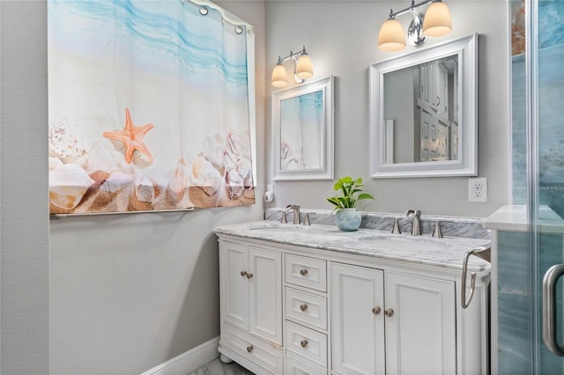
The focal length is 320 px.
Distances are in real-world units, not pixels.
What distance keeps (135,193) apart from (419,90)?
5.24ft

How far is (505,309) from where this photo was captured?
937 millimetres

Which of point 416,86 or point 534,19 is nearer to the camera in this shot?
point 534,19

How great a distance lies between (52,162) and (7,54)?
806mm

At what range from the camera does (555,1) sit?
71 centimetres

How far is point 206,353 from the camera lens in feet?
6.64

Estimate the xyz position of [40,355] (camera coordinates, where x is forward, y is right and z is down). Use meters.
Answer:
(0.75, -0.57, 0.39)

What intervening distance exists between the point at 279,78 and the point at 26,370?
2046 mm

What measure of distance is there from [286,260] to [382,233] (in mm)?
548

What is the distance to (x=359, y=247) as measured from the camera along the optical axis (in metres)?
1.36

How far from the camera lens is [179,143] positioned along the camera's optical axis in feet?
6.11

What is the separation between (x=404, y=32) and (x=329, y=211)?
1128mm

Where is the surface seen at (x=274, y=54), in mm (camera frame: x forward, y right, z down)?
(2443, -57, -1023)

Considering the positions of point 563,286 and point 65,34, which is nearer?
point 563,286

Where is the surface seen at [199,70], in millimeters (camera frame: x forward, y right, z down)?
(1980, -512, -725)

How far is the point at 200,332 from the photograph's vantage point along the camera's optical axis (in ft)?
6.61

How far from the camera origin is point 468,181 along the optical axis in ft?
5.08

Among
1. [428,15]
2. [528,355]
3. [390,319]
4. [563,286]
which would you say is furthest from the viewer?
[428,15]

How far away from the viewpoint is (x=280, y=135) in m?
2.40

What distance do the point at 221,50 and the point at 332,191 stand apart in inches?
46.5

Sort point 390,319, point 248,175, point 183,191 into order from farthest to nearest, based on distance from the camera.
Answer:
1. point 248,175
2. point 183,191
3. point 390,319

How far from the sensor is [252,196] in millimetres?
2301

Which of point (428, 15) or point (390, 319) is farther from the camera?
point (428, 15)
